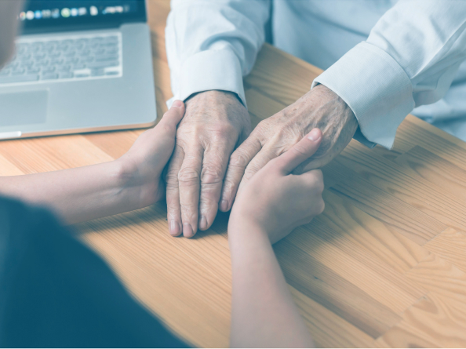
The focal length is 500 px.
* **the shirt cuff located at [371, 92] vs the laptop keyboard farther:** the laptop keyboard
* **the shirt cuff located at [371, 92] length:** 10.8 centimeters
